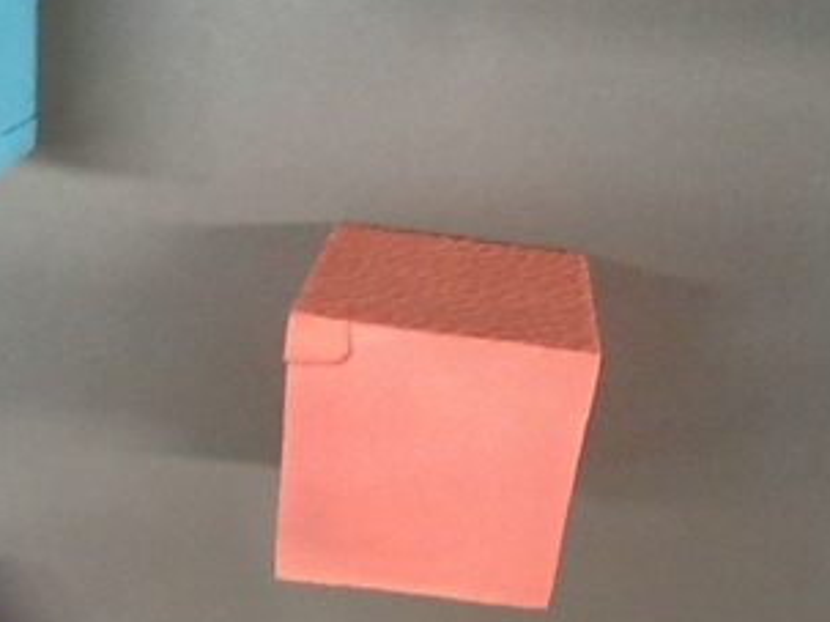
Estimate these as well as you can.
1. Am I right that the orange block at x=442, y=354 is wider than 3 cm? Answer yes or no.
Yes
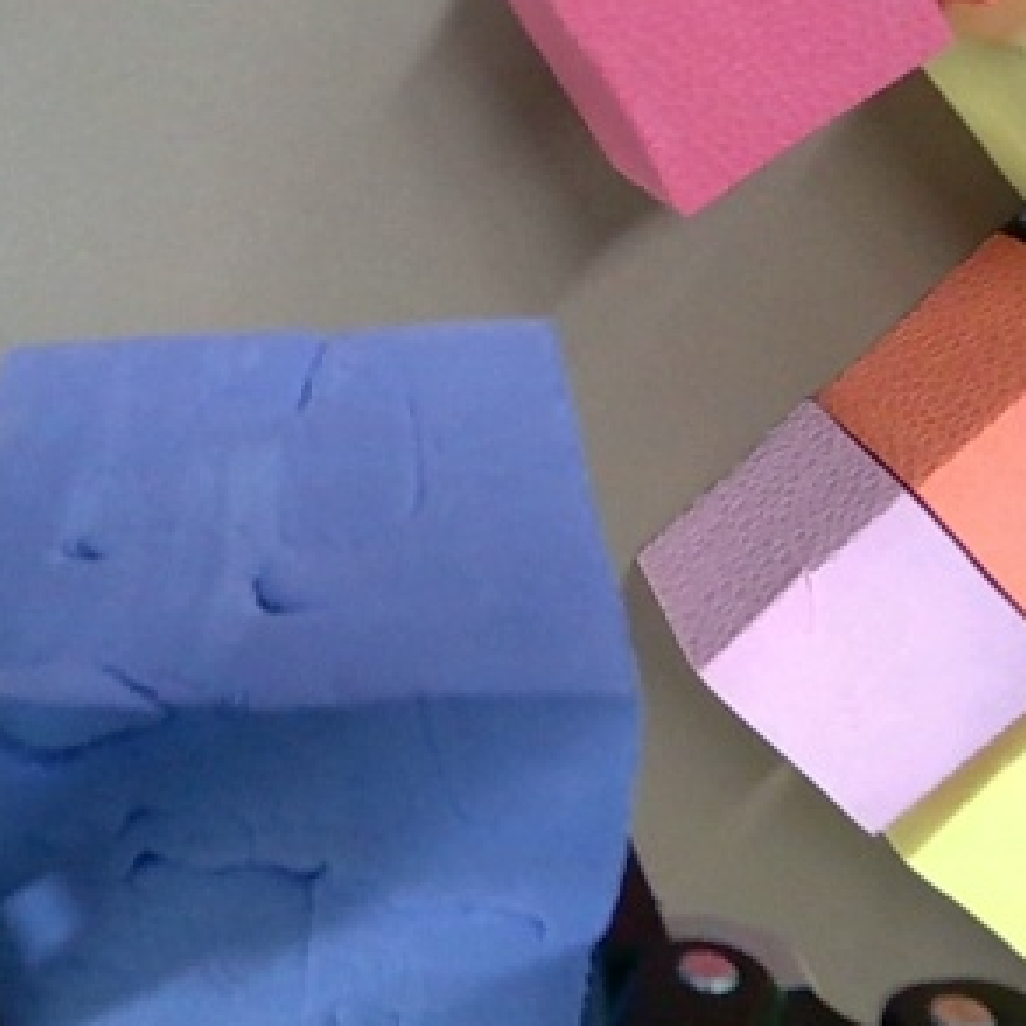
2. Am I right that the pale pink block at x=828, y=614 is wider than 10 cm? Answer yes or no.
No
